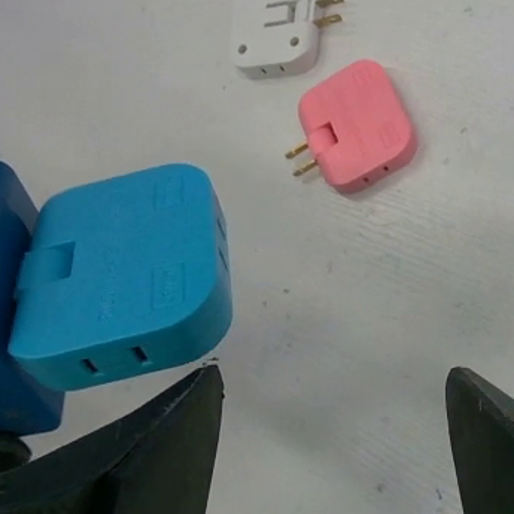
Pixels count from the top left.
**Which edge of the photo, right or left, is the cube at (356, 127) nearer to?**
right

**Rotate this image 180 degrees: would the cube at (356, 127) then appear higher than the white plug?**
yes

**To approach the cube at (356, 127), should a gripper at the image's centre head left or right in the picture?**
right

